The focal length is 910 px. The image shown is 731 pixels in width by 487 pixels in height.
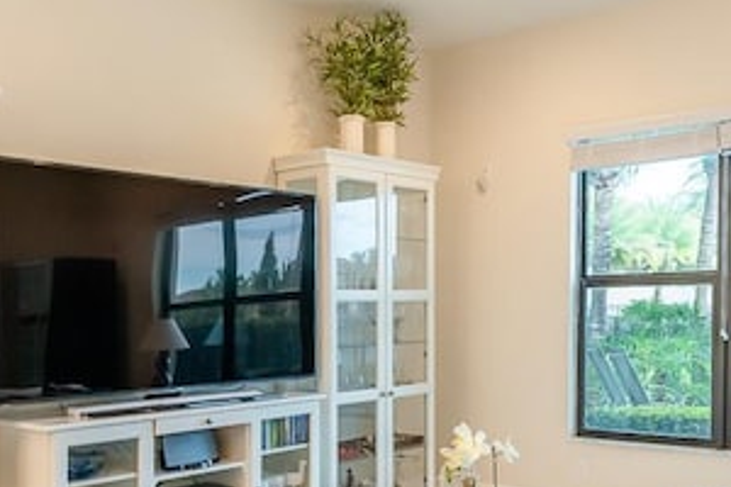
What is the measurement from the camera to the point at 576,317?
5.09 m

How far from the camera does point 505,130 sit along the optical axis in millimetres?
5395

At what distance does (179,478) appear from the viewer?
3.79m

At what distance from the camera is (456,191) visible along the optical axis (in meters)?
5.60

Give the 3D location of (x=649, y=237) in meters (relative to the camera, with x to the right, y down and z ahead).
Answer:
(1.56, -0.04, 4.88)

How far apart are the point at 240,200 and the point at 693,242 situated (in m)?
2.35

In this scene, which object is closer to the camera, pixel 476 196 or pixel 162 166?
pixel 162 166

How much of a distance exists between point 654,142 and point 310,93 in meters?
1.84

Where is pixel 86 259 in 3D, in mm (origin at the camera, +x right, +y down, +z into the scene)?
(-1053, 69, 3625)

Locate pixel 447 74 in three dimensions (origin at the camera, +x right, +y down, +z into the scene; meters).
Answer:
(0.51, -1.03, 5.69)

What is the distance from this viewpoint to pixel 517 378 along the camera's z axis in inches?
207

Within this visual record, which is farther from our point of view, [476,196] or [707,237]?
[476,196]

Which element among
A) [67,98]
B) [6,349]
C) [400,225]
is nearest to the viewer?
[6,349]

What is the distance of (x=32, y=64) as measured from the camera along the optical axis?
396 cm

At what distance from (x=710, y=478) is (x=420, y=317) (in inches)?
69.4

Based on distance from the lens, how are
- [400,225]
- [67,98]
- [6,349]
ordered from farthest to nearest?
[400,225]
[67,98]
[6,349]

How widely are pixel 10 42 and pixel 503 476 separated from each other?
11.2 ft

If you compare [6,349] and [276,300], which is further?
[276,300]

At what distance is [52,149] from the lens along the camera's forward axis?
399 cm

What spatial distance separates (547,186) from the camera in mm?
5185

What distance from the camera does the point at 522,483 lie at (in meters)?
5.22

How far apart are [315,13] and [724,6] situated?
2120 millimetres

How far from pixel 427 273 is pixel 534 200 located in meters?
0.77
